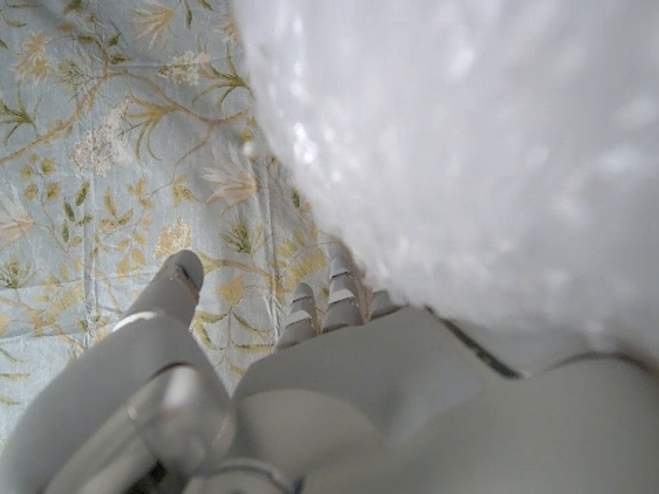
point (15, 227) range from camera (centimetres): 50.7
depth to point (8, 18) (centimetres): 57.2
real distance point (162, 117) to point (8, 18) (centimetres): 42.1
point (229, 88) distance from lens (centimetres): 57.6
range to point (162, 117) (centimetres): 54.1
point (207, 227)–point (15, 227) distance (centimetres): 38.2
point (268, 262) depth (centimetres): 50.8
